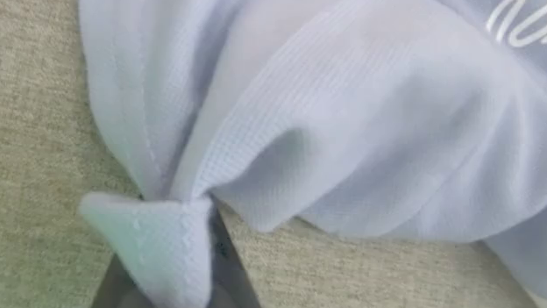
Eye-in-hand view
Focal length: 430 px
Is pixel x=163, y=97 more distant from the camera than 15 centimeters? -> No.
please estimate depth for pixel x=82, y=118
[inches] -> Approx. 3.9 inches.
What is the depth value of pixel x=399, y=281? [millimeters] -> Approx. 146 millimeters.
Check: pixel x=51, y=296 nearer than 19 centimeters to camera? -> Yes.
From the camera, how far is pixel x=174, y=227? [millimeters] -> Approx. 71 millimeters.
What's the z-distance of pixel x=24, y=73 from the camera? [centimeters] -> Approx. 9.3 centimeters.
